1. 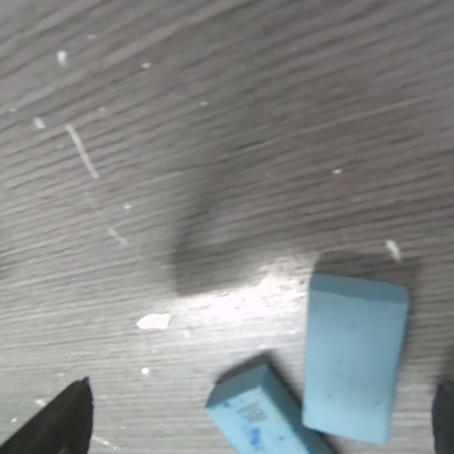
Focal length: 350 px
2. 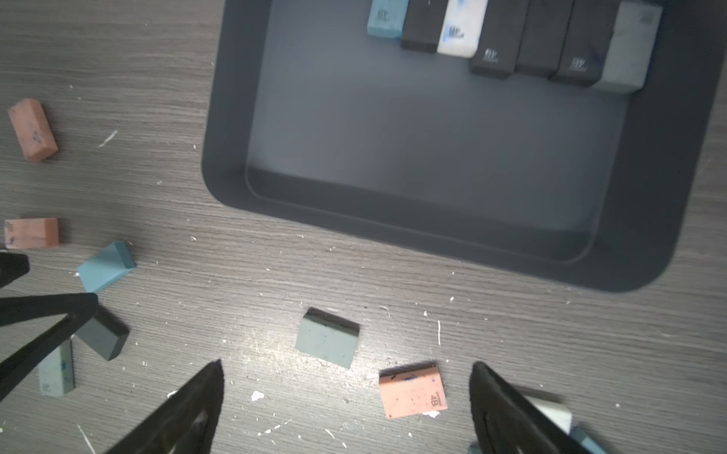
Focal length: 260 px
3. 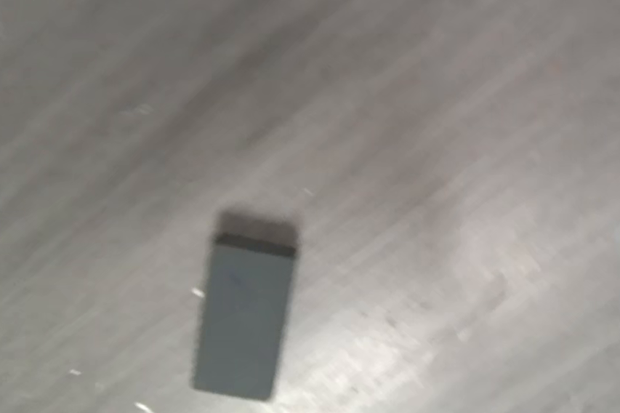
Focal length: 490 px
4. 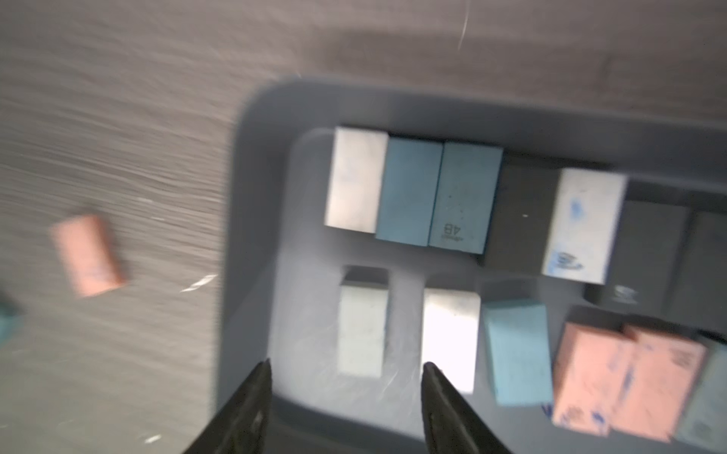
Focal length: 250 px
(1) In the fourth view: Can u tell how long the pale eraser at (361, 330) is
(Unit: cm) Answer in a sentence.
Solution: I'd say 4.6 cm.
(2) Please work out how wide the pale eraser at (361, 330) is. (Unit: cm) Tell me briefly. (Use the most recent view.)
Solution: Around 2.5 cm across.
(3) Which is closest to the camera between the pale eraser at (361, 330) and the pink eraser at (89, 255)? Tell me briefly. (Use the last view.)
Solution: The pale eraser, I think.
